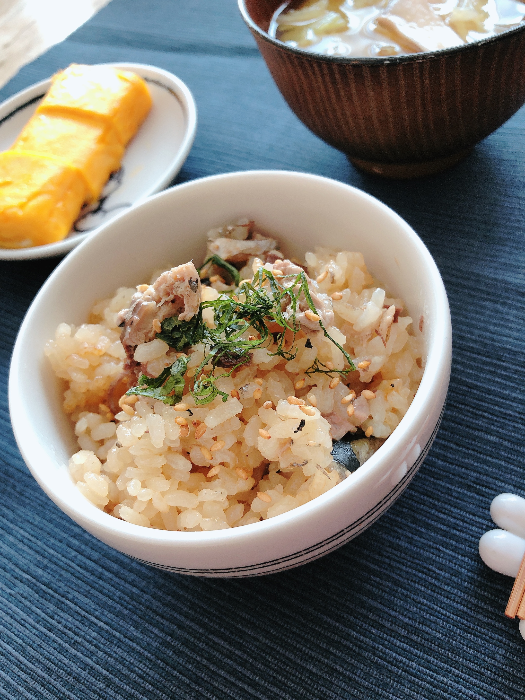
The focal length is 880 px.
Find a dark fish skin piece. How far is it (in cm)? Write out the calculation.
Location: (355, 451)
Edges: (333, 458), (383, 441)
Apparent size = √((383 - 333)² + (458 - 441)²) = 53 px
Real size ≈ 1.4 cm
Depth = focal length × real size / apparent size = 880 × 1.4 / 53 = 23.2 cm
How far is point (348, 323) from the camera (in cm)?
25.1
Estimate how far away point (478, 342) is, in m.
0.280
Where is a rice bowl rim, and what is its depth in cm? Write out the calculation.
Location: (306, 510)
Edges: (19, 446), (449, 320)
Apparent size = √((449 - 19)² + (446 - 320)²) = 448 px
Real size ≈ 11.1 cm
Depth = focal length × real size / apparent size = 880 × 11.1 / 448 = 21.8 cm
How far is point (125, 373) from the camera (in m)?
0.252
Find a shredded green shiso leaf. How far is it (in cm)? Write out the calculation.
Location: (232, 337)
Edges: (127, 392), (310, 295)
Apparent size = √((310 - 127)² + (392 - 295)²) = 207 px
Real size ≈ 5.6 cm
Depth = focal length × real size / apparent size = 880 × 5.6 / 207 = 23.8 cm
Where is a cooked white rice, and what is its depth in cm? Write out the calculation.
Location: (232, 435)
Edges: (70, 463), (420, 354)
Apparent size = √((420 - 70)² + (463 - 354)²) = 367 px
Real size ≈ 9.8 cm
Depth = focal length × real size / apparent size = 880 × 9.8 / 367 = 23.5 cm
